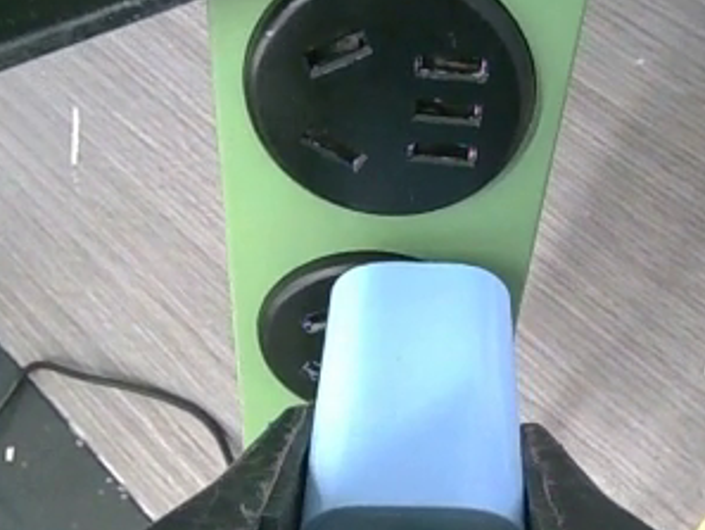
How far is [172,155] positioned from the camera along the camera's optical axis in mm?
383

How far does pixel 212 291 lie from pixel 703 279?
0.616 ft

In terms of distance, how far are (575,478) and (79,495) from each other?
33.6 centimetres

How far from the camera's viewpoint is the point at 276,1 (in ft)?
0.377

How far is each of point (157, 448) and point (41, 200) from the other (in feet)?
0.404

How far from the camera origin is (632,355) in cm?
28.1

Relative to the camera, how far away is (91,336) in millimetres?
404

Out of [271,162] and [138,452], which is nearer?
[271,162]

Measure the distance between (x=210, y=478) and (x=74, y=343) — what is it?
0.090 metres

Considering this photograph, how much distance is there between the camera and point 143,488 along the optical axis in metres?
0.386

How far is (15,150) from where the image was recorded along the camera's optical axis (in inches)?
17.00

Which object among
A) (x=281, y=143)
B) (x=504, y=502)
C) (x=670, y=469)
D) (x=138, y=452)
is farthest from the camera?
(x=138, y=452)

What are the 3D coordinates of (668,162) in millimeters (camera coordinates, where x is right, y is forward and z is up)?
(96, 277, 31)

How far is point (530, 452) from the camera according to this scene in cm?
11.9

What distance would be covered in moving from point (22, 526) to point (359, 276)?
0.342 metres

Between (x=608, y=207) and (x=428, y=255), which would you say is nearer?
(x=428, y=255)

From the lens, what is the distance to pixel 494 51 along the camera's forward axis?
4.49 inches

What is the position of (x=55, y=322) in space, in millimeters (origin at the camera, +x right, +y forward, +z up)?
(-128, 416, -25)

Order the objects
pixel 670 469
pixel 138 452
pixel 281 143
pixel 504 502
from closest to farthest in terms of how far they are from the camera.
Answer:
pixel 504 502 < pixel 281 143 < pixel 670 469 < pixel 138 452

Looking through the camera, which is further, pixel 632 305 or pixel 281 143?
pixel 632 305

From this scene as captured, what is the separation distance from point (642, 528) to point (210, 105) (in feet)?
1.007

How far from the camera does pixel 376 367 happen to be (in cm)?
12.1

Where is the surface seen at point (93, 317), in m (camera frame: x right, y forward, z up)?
(-0.109, 0.403, -0.023)
